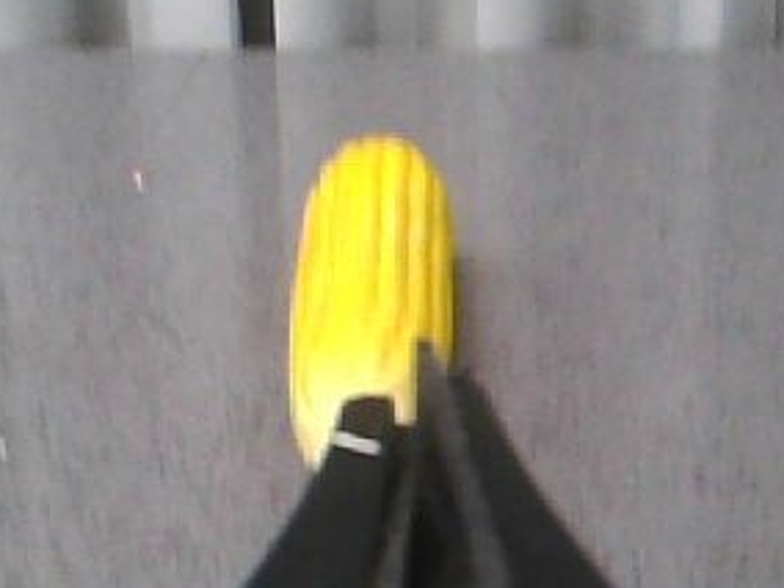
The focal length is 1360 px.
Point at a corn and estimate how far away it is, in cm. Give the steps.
Pixel: (368, 277)
Edge pixels: (291, 300), (456, 300)
Apparent span = 456 - 291 = 165 px
Actual span ≈ 4.9 cm
Distance from the camera = focal length · actual span / apparent span = 1360 · 4.9 / 165 = 40.4 cm
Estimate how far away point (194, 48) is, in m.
0.777
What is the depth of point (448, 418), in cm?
10.5
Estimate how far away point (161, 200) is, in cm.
55.8
